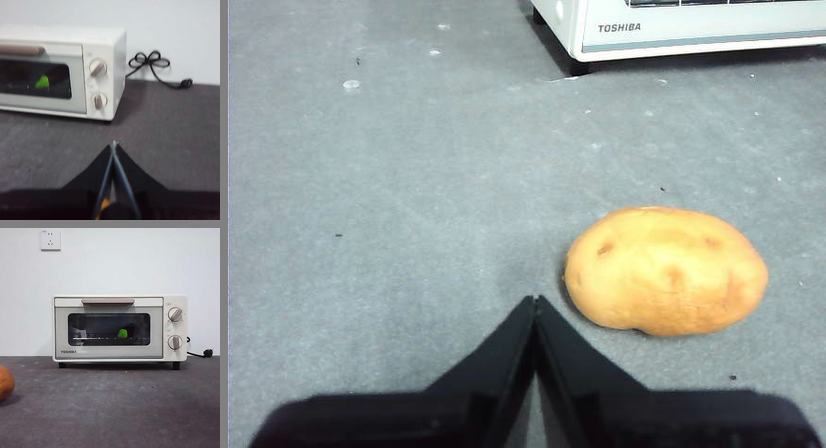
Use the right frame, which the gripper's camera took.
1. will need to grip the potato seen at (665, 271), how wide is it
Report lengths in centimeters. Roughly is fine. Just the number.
6
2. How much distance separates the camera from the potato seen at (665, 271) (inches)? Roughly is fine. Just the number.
7
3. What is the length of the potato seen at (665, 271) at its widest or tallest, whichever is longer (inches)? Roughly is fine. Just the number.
4
